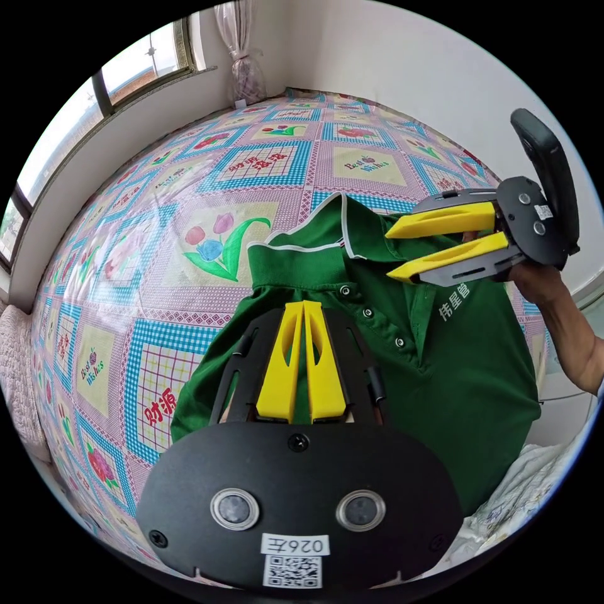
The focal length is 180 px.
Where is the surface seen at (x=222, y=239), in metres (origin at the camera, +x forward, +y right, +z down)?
(0.288, -0.148, -0.123)

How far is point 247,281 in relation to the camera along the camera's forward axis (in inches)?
10.26

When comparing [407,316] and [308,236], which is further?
[308,236]

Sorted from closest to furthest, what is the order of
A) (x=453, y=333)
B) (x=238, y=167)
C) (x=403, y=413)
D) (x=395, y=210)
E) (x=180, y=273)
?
(x=403, y=413) < (x=453, y=333) < (x=180, y=273) < (x=395, y=210) < (x=238, y=167)

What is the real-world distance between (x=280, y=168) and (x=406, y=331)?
0.456 meters

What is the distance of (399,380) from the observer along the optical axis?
0.204 metres

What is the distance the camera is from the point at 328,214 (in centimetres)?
27.8

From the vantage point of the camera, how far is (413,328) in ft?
0.743

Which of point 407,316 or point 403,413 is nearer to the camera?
point 403,413

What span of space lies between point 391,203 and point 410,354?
0.314 meters

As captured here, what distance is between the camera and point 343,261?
0.239 m

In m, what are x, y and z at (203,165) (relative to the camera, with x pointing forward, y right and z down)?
(0.392, -0.314, -0.442)

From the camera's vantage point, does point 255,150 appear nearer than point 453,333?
No

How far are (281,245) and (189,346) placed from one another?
0.210m

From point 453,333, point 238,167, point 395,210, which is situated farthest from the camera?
point 238,167

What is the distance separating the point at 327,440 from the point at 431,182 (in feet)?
2.058

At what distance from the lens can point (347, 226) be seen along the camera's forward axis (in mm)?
254

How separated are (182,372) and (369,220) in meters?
0.382

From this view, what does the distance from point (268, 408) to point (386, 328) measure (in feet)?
0.684

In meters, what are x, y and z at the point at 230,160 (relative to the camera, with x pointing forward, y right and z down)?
(0.391, -0.218, -0.435)

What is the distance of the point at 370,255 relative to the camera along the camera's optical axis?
25.8 centimetres

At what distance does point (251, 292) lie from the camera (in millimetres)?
255

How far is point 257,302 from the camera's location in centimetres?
21.5
